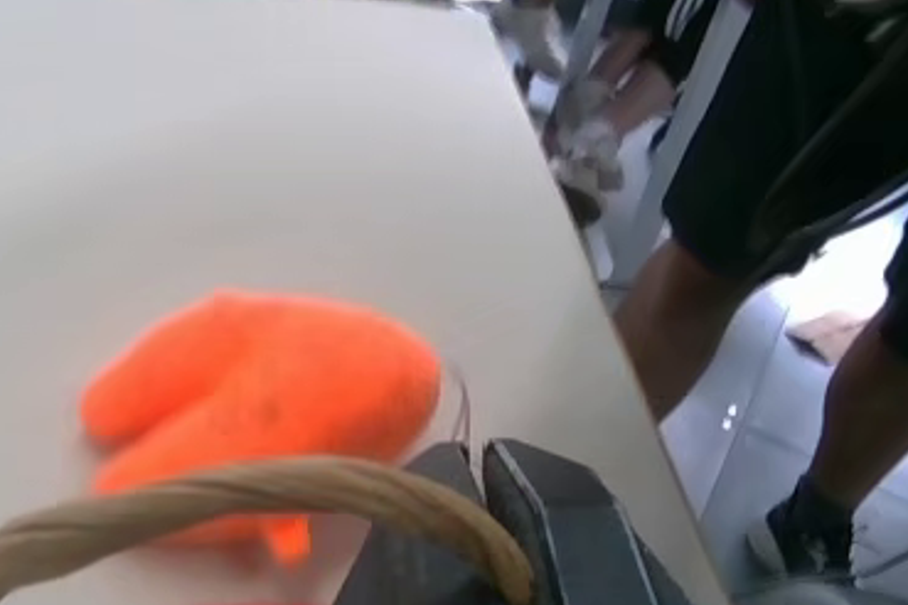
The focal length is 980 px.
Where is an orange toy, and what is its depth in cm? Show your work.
Pixel: (242, 377)
Endpoints: (82, 400), (440, 361)
Apparent size = √((440 − 82)² + (400 − 361)²) = 360 px
Actual size ≈ 11.6 cm
Depth = focal length × actual size / apparent size = 980 × 11.6 / 360 = 31.6 cm
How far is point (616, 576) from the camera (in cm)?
6.9
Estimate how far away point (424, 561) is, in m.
0.07
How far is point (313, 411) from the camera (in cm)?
28.4
